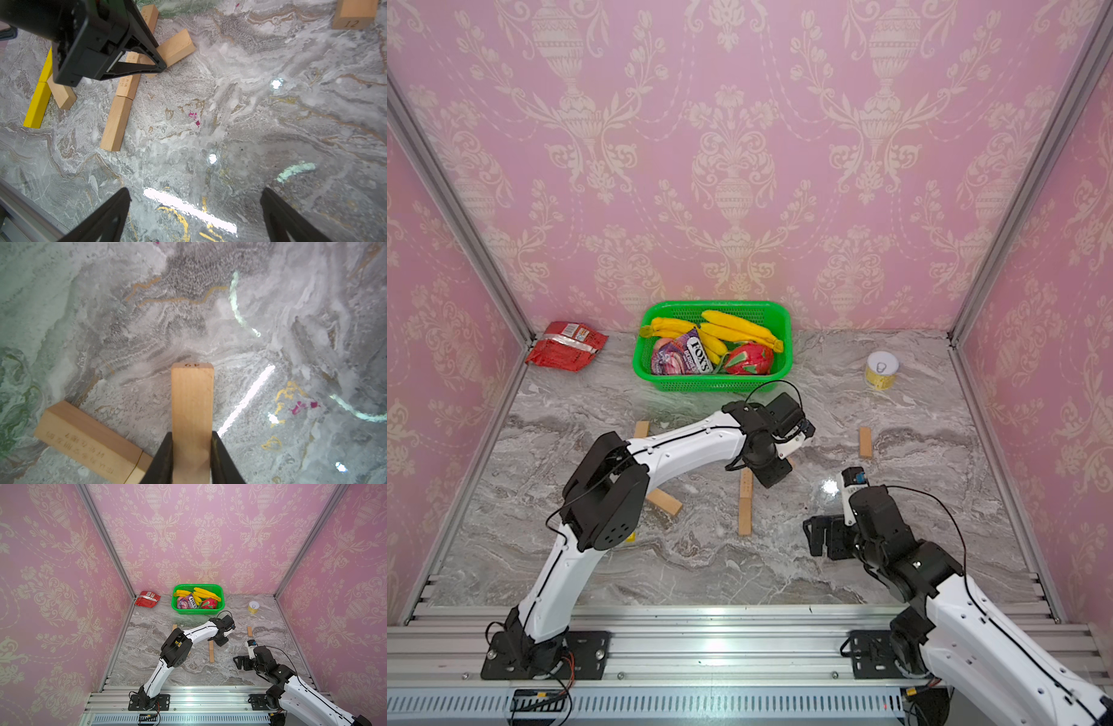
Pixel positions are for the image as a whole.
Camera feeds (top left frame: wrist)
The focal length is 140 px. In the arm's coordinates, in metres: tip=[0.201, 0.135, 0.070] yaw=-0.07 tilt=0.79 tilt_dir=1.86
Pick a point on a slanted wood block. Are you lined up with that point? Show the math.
Slanted wood block: at (61, 93)
Going straight down, the gripper lands at: (212, 182)
Offset right in the image ~ -0.282 m
Offset up in the image ~ 0.131 m
Image right, in the arm's axes = (cos(yaw), sin(yaw)) = (cos(-0.07), sin(-0.07)) = (0.998, -0.070)
Image up, in the arm's axes = (-sin(yaw), cos(yaw)) = (0.070, 0.998)
Move = offset right * image right + offset up * image up = -0.282 * (0.998, -0.070) + 0.131 * (0.070, 0.998) = (-0.272, 0.150) m
Target = tip + move = (0.201, 0.135) + (-0.272, 0.150) = (-0.071, 0.285) m
Length of the move = sqrt((-0.272)**2 + 0.150**2) = 0.311 m
Lined up (within 0.02 m)? 0.311 >= 0.02, so no
